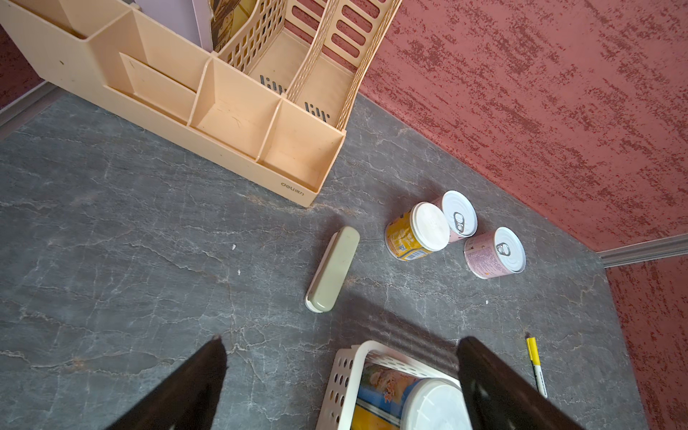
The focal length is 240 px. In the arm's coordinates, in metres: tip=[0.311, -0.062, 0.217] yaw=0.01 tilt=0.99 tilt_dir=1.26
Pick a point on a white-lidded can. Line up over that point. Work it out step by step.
White-lidded can: at (493, 251)
Where the gripper would land: (261, 342)
Error right in the picture ≈ 0.348 m
Error up in the picture ≈ 0.123 m
Picture right, in the arm's axes = (cos(yaw), sin(yaw)) = (cos(0.01), sin(0.01)) = (1.000, 0.010)
Picture up, in the arm's axes = (-sin(yaw), cos(yaw)) = (-0.010, 1.000)
Move = error right × picture right + error up × picture up = 0.348 × (1.000, 0.010) + 0.123 × (-0.010, 1.000) = (0.347, 0.126) m
Target = tip + move = (0.311, -0.062) + (0.347, 0.126) = (0.658, 0.064) m
Distance to move = √(0.347² + 0.126²) = 0.369 m
Lined up already (within 0.02 m)? 0.369 ≥ 0.02, so no
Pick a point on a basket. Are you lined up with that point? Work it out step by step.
Basket: at (213, 102)
Where the gripper would land: (261, 342)
Error right in the picture ≈ -0.097 m
Error up in the picture ≈ 0.256 m
Picture right, in the arm's axes = (cos(yaw), sin(yaw)) = (cos(0.01), sin(0.01)) = (1.000, 0.010)
Picture up, in the arm's axes = (-sin(yaw), cos(yaw)) = (-0.010, 1.000)
Move = error right × picture right + error up × picture up = -0.097 × (1.000, 0.010) + 0.256 × (-0.010, 1.000) = (-0.100, 0.255) m
Target = tip + move = (0.311, -0.062) + (-0.100, 0.255) = (0.211, 0.193) m
Distance to move = √((-0.100)² + 0.255²) = 0.274 m
Lined up (within 0.02 m)? 0.274 ≥ 0.02, so no
